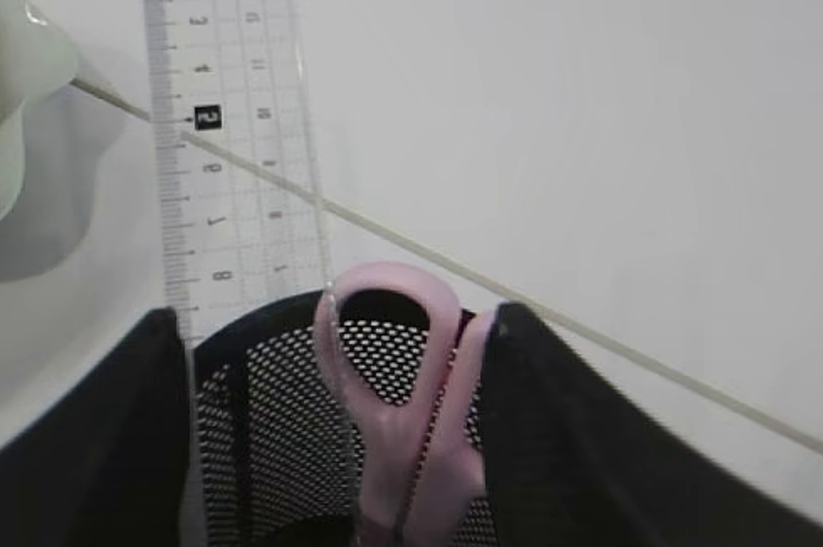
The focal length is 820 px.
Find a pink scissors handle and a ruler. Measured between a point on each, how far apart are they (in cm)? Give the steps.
Pink scissors handle: pixel (393, 430), depth ≈ 15.4 cm
Ruler: pixel (244, 242), depth ≈ 15.0 cm
Gap in the image plane ≈ 4.5 cm
Depth gap = 15.4 - 15.0 = 0.4 cm
Distance = √(gap in the image plane² + depth gap²) = √(4.5² + 0.4²) = 4.5 cm
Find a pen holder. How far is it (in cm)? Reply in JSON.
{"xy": [262, 448], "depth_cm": 16.9}
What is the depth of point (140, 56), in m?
0.387
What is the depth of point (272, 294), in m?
0.152
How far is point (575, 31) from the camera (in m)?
0.418
